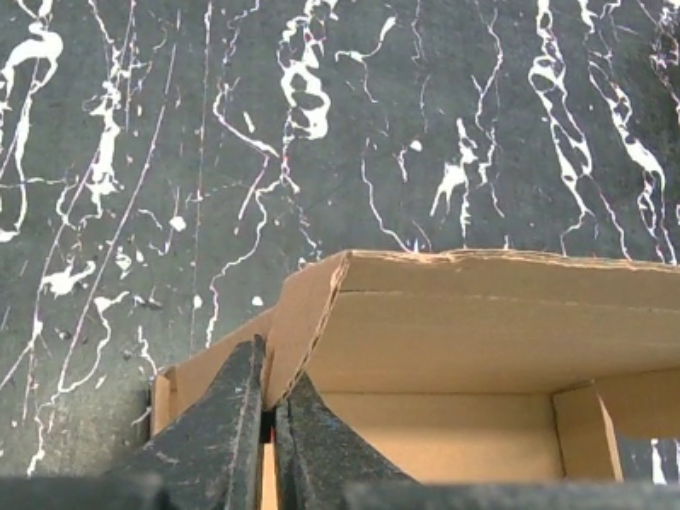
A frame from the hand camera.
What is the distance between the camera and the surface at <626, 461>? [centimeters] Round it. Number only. 34
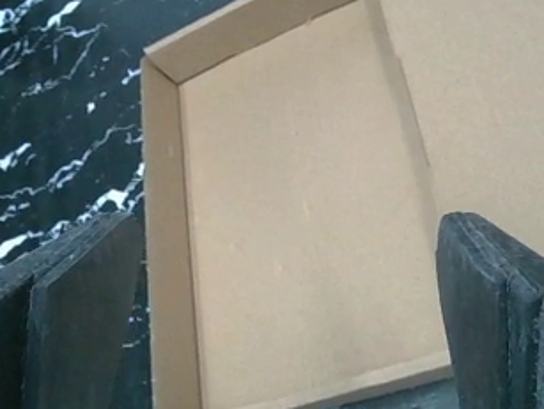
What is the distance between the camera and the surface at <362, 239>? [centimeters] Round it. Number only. 31
